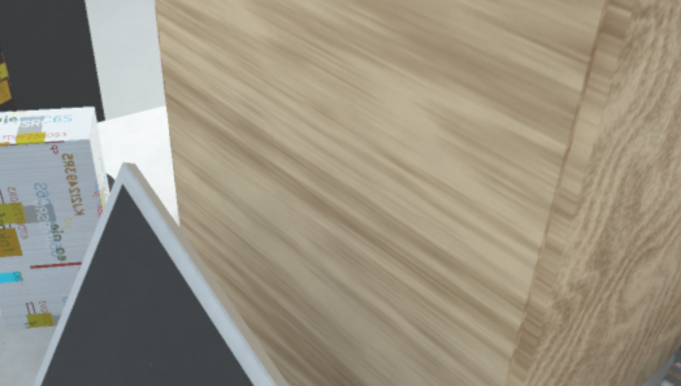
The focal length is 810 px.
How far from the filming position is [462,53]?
320 mm

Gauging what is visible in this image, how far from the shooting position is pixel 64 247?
0.553m

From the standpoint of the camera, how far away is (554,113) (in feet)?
0.982

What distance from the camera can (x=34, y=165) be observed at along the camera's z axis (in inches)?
19.98

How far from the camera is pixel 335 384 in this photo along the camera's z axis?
0.513 m

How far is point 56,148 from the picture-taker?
0.503 m

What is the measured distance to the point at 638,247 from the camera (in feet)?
1.326

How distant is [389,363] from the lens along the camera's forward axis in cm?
45.5

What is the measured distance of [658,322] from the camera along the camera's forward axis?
51.8cm
